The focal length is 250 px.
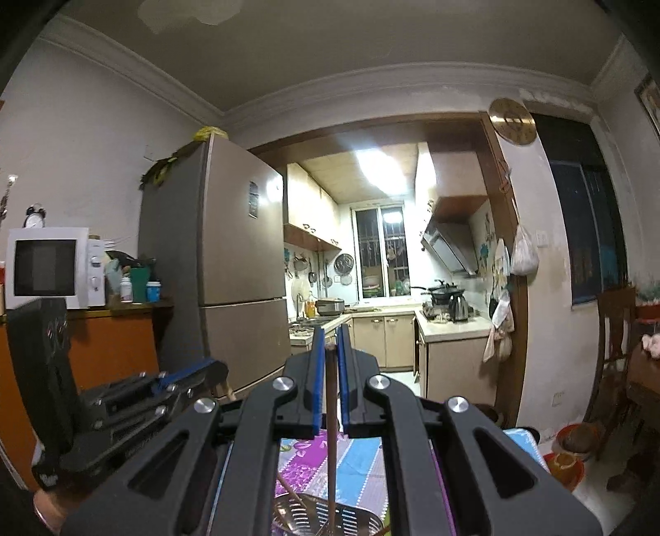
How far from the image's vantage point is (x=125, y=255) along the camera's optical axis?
80.4cm

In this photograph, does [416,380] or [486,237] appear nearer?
[486,237]

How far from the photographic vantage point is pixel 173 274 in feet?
2.940

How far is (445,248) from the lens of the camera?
7.583ft

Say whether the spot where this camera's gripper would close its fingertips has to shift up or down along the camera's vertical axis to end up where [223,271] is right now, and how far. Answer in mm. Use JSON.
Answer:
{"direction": "up", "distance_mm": 41}

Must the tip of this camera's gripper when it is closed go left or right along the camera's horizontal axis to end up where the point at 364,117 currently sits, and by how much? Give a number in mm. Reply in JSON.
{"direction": "right", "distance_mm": 203}

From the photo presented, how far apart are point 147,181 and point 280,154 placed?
0.925 meters

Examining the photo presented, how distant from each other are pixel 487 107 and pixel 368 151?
3.991ft

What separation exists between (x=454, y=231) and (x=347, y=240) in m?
1.800

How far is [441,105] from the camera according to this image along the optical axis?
3.990 feet

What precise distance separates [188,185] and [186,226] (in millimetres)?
184

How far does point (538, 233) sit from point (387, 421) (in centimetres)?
152.0

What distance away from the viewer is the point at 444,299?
1982 millimetres

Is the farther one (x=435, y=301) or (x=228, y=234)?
(x=435, y=301)

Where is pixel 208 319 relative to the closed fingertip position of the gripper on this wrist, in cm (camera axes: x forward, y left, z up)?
(68.3, 43.8, -12.9)

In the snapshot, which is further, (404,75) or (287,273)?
(287,273)

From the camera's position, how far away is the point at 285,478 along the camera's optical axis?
0.415 m

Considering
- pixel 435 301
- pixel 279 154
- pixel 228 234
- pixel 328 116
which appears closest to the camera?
pixel 228 234

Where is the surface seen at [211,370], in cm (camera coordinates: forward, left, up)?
(16.2, 8.9, -7.2)

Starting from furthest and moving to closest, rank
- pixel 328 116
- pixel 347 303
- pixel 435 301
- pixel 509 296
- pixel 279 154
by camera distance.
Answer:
pixel 347 303, pixel 435 301, pixel 279 154, pixel 328 116, pixel 509 296

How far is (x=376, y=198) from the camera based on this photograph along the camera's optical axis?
3.484 meters

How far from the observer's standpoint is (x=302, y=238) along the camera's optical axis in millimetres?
2618

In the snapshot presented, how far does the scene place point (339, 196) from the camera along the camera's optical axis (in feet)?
10.961

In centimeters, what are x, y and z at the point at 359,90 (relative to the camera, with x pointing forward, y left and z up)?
(136.0, -18.5, 121.0)

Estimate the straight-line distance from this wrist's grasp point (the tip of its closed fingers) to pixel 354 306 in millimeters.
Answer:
3328

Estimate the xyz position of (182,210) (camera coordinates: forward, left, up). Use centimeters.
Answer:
(89.2, 61.7, 25.5)

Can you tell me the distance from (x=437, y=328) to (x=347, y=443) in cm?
132.4
